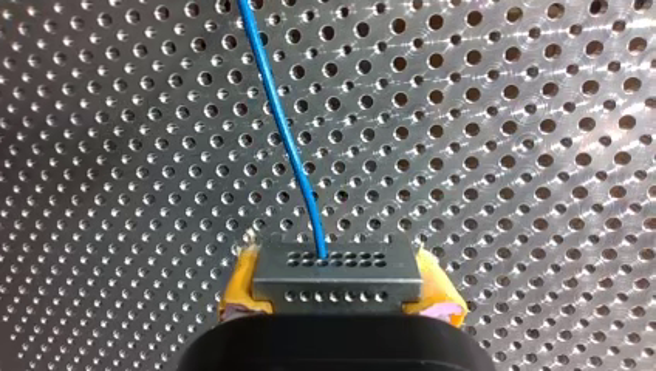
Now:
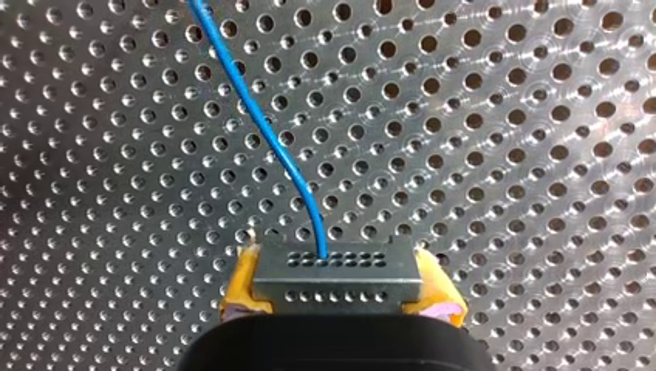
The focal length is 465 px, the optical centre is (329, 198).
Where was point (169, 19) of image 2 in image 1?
[208, 28]
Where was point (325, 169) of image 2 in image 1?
[338, 166]
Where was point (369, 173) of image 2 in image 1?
[377, 172]
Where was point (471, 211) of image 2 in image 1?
[465, 209]
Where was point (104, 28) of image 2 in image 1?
[148, 33]
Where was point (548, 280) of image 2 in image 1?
[531, 274]
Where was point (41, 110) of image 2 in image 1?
[84, 103]
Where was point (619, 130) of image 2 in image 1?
[598, 143]
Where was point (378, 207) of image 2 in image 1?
[383, 203]
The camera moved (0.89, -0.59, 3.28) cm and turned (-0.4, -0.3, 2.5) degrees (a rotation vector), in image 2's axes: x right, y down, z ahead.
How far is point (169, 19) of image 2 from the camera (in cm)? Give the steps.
In image 1: (208, 28)
Lens distortion: small
Corrected for the turn = (208, 28) rotated by (0.4, 0.3, -2.5) degrees = (203, 30)
Shift in x = 203 - 169 = 34 px
Pixels from centre = 203 - 329 = -126 px
Depth = (focal length * move right - pixels from centre * move ahead) / shift = (465 * 0.89 - (-126) * 3.28) / 34 = (413.85 - (-413.28)) / 34 = 827.13 / 34 = 24.3 cm
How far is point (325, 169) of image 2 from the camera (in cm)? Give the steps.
In image 1: (338, 166)
Lens distortion: small
Corrected for the turn = (338, 166) rotated by (0.4, 0.3, -2.5) degrees = (339, 162)
Shift in x = 339 - 325 = 14 px
Pixels from centre = 339 - 329 = 10 px
Depth = (focal length * move right - pixels from centre * move ahead) / shift = (465 * 0.89 - 10 * 3.28) / 14 = (413.85 - 32.8) / 14 = 381.05 / 14 = 27.2 cm
